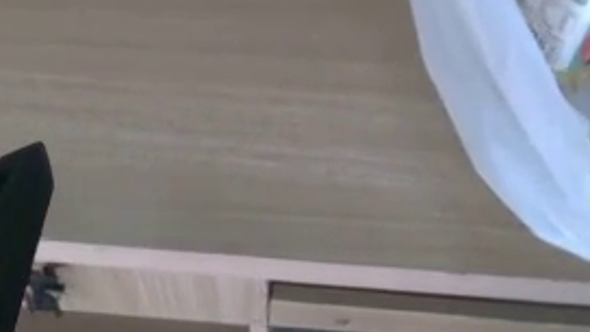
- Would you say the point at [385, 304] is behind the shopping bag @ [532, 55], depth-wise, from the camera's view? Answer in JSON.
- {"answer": true}
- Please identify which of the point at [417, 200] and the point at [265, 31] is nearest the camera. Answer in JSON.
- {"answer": "point at [417, 200]"}
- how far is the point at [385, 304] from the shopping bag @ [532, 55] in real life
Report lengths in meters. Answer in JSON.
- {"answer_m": 0.212}
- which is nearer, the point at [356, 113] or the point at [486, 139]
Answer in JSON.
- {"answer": "point at [486, 139]"}
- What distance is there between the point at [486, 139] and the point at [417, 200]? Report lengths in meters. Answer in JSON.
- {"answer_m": 0.062}
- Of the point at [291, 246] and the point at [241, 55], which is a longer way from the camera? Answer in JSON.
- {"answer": "point at [241, 55]"}
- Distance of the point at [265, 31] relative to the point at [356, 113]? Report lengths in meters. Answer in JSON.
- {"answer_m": 0.096}
